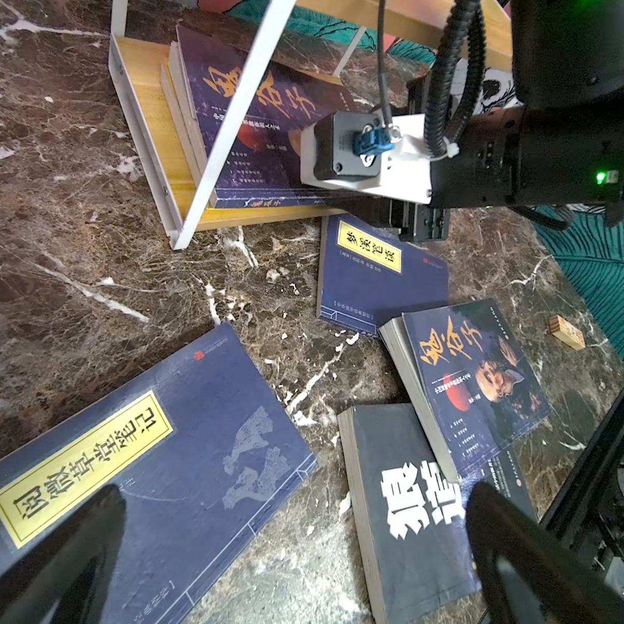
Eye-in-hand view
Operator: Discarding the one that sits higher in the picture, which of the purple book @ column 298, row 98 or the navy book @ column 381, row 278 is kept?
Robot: the navy book
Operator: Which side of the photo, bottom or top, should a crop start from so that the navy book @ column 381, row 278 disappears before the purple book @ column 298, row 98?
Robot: bottom
